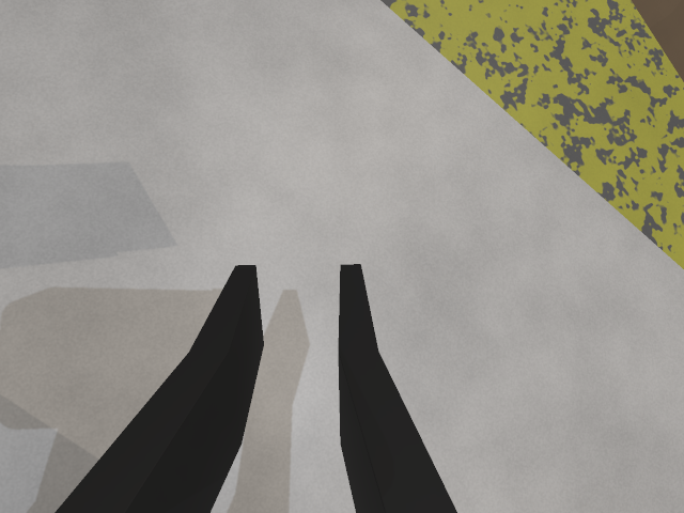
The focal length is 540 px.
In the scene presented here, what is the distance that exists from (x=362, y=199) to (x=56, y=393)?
99mm

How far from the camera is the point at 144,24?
0.16 meters

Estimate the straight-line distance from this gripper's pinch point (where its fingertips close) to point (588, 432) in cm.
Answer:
11.4

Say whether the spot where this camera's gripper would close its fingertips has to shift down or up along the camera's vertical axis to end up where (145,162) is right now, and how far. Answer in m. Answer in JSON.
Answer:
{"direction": "up", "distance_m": 0.037}

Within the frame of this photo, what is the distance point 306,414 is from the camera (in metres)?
0.15

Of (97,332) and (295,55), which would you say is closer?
(97,332)

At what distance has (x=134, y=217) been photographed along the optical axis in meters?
0.15

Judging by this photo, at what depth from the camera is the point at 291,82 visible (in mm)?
169

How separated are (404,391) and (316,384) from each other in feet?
0.09

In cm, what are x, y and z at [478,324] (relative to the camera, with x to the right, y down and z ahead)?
(4.2, 2.1, 16.7)

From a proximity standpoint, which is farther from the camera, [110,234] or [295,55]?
[295,55]

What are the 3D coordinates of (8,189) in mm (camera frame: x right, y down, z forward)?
(-89, -18, 143)

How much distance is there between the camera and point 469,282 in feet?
0.56

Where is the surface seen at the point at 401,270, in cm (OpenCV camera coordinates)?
(1.8, 0.4, 16.5)

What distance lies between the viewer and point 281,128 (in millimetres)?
165

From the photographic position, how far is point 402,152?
17.4 cm

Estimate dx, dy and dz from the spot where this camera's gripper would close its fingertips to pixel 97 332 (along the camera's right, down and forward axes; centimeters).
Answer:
(-5.6, 1.0, 3.3)

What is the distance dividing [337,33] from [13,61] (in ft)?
0.31

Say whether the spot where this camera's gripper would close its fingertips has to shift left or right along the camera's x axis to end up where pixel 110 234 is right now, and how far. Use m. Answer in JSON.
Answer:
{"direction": "left", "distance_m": 0.055}

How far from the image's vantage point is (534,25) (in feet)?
0.65

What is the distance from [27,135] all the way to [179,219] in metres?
0.05

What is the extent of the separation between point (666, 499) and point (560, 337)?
0.197 feet

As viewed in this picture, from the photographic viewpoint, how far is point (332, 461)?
0.15 metres

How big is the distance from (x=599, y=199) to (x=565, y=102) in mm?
38
